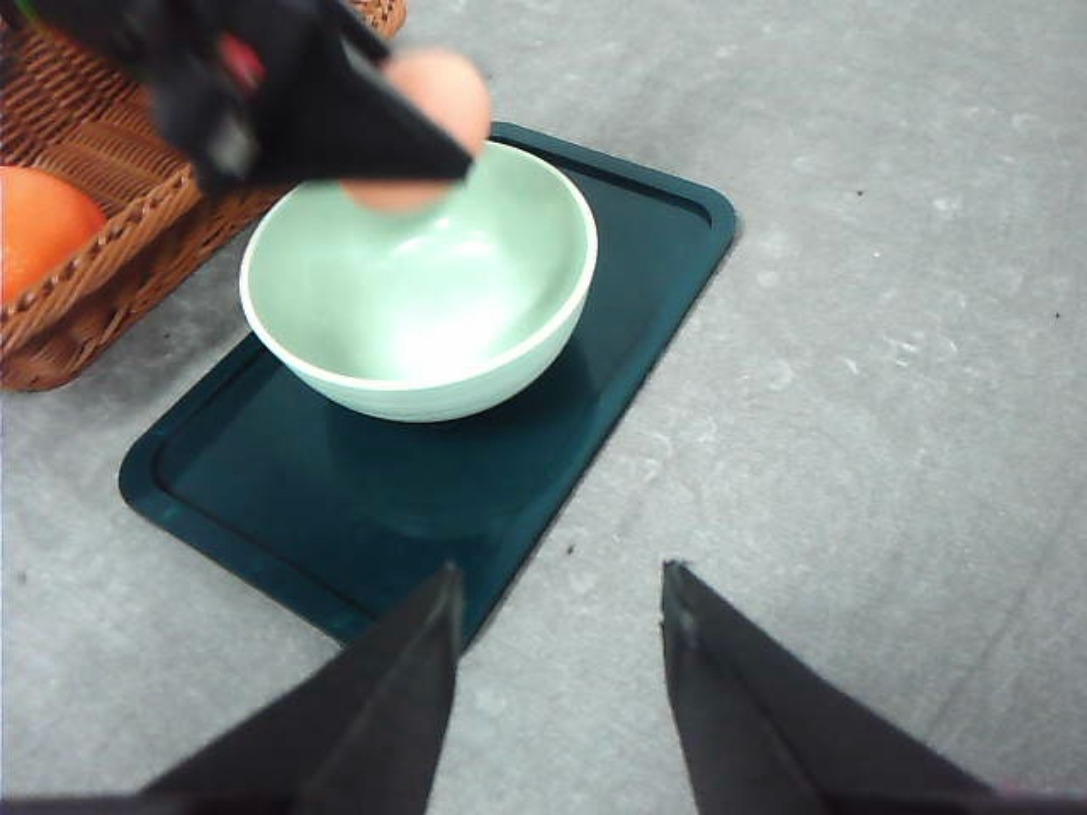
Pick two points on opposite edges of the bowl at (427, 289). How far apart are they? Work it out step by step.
Real size ≈ 12.4 cm
Edges: (251, 329), (596, 254)
Size in pixels = √((596 - 251)² + (329 - 254)²) = 353 px
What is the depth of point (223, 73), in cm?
21.2
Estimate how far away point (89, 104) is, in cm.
43.3
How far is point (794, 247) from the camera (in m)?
0.369
